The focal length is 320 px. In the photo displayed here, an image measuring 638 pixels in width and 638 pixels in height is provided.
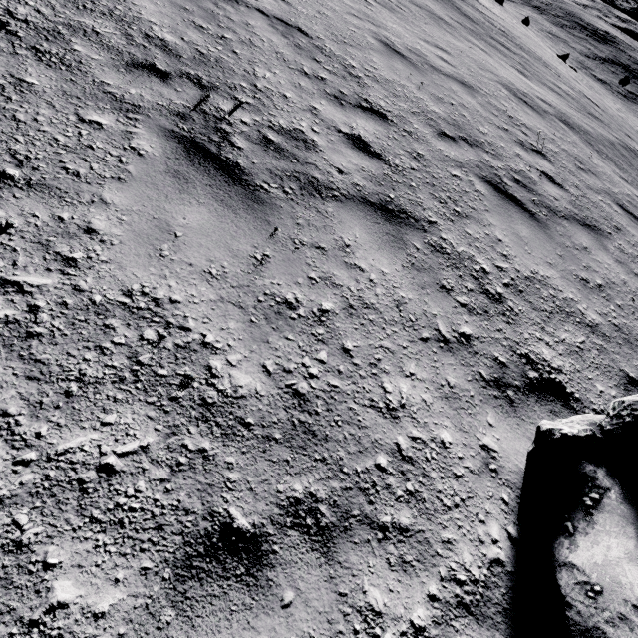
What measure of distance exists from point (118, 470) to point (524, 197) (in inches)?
230

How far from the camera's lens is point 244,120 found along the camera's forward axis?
3.29 metres

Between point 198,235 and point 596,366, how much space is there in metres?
3.95

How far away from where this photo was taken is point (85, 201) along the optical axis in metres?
2.14

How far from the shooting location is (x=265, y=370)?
6.52 ft

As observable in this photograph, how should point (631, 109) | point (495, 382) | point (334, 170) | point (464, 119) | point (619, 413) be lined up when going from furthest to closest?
point (631, 109) > point (464, 119) > point (334, 170) > point (495, 382) > point (619, 413)

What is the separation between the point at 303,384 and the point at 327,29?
6.54m

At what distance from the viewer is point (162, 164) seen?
2.57 meters

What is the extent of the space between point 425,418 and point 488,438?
0.53m

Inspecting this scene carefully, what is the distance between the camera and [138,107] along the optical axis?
9.24 feet

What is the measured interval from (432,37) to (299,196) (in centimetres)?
907

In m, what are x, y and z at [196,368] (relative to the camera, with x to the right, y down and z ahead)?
(-0.71, 0.29, 1.85)

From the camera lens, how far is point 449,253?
336 cm

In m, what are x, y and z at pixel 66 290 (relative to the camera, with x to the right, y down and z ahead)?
(-1.43, -0.16, 1.81)

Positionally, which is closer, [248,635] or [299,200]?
[248,635]

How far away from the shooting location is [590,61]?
62.8 meters

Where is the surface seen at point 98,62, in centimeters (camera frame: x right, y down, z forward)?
(-203, -236, 294)

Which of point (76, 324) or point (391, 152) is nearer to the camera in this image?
point (76, 324)

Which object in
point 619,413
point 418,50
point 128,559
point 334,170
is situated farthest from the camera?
point 418,50

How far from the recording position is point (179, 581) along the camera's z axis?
134cm

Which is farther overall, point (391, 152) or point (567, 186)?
point (567, 186)

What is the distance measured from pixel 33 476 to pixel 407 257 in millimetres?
2963

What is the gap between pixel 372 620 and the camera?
1499 mm
